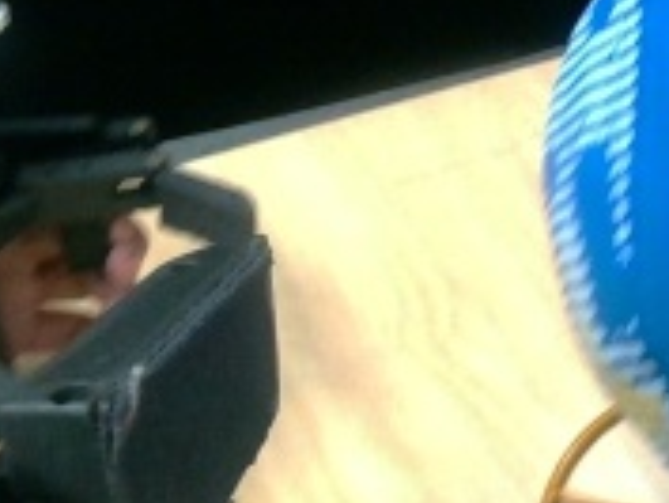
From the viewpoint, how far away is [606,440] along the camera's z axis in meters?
0.316

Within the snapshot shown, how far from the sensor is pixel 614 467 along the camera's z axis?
1.007 feet

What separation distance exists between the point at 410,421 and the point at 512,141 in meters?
0.212

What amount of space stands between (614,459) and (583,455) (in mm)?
12

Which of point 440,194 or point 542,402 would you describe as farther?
point 440,194

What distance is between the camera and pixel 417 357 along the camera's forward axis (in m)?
0.369

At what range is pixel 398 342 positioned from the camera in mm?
377

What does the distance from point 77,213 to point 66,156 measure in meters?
0.021

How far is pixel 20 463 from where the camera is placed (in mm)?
69

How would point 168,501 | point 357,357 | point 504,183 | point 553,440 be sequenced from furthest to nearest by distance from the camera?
1. point 504,183
2. point 357,357
3. point 553,440
4. point 168,501

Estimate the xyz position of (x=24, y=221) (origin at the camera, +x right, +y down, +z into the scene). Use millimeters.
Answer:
(-103, -10, 309)

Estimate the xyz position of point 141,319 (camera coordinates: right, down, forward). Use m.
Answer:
(-0.017, 0.006, 0.081)

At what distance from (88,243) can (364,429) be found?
129 mm

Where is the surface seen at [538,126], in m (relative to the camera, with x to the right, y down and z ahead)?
(0.126, -0.077, 0.495)

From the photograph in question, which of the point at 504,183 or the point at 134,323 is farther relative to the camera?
the point at 504,183

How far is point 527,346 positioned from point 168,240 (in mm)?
200

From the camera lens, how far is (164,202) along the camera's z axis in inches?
12.64

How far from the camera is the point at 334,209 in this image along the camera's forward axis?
0.459 m

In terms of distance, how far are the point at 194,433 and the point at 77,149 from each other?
26.2cm

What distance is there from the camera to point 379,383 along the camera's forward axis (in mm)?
361

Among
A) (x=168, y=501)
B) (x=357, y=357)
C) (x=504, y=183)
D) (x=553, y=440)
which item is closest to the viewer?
(x=168, y=501)

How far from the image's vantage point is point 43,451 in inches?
2.69

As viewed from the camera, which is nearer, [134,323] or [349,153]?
[134,323]
